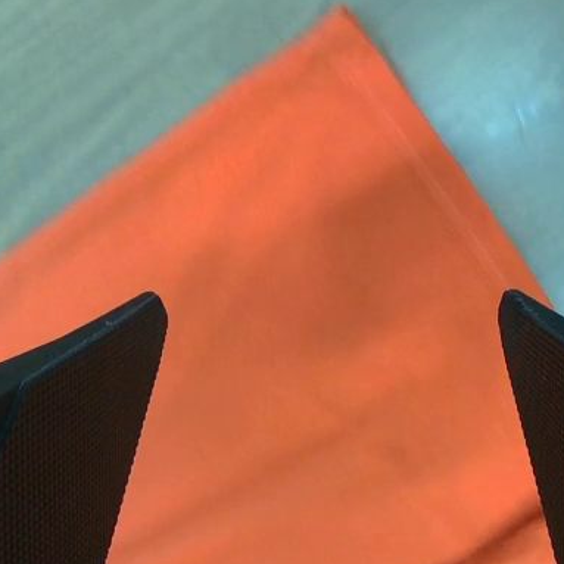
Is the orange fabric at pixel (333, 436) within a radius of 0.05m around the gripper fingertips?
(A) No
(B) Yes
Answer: A
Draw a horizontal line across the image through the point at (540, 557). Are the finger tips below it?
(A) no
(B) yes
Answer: A
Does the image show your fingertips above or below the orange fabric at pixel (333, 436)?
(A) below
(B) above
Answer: B
